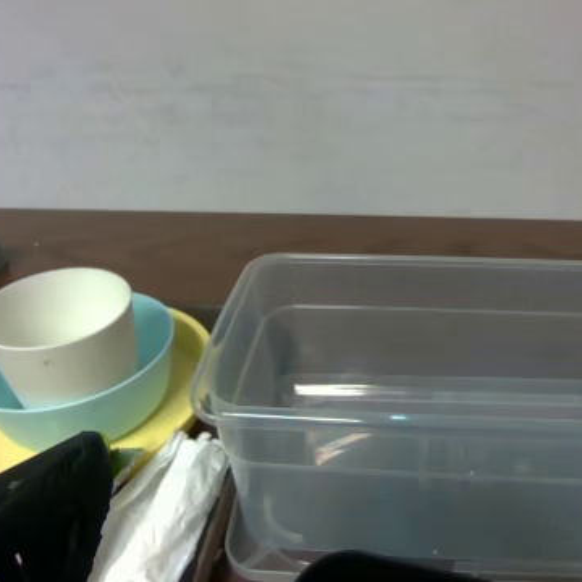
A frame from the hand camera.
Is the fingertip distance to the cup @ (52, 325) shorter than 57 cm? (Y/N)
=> Y
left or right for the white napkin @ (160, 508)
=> left
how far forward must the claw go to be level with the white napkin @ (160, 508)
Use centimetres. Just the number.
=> 11.1
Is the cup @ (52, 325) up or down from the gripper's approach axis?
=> down
